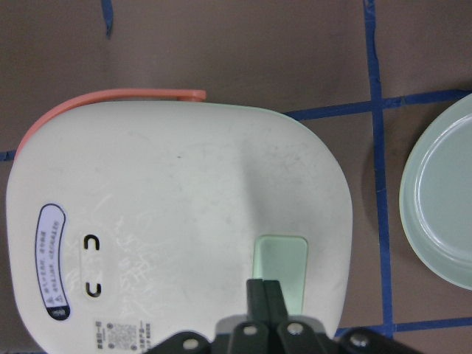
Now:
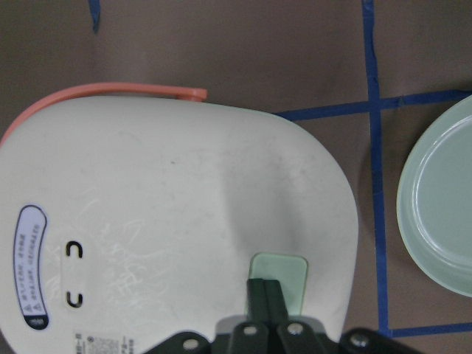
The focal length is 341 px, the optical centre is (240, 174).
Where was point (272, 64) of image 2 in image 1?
[277, 67]
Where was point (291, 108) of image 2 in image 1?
[296, 109]
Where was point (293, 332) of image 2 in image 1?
on the gripper
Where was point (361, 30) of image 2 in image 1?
[363, 33]
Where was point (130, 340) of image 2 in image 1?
[147, 324]
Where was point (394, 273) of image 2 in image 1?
[397, 268]
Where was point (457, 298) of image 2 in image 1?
[460, 292]
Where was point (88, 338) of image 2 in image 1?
[108, 325]
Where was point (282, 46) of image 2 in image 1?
[286, 49]
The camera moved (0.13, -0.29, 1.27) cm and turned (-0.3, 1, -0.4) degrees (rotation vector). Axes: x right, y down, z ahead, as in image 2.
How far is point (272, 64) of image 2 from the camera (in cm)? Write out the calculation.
Match in image 1: (277, 67)
Lens distortion: small
Without the rotation = (277, 67) rotated by (0.3, -1, 0.4) degrees = (272, 65)
Shift in y = 65 - 64 = 1 px, too small to triangulate
Depth by eye ≈ 31.5 cm
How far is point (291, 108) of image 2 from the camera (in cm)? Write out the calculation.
Match in image 1: (296, 109)
Lens distortion: small
Without the rotation = (296, 109) rotated by (0.3, -1, 0.4) degrees = (290, 108)
Shift in x = 290 - 291 = -1 px, too small to triangulate
Depth by eye ≈ 32.1 cm
